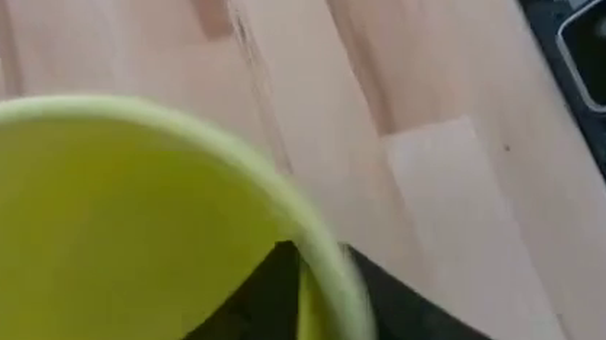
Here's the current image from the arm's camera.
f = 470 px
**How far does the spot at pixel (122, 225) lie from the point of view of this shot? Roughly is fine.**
5 inches

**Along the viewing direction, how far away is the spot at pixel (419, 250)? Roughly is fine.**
7 inches

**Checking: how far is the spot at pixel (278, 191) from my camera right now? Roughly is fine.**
4 inches

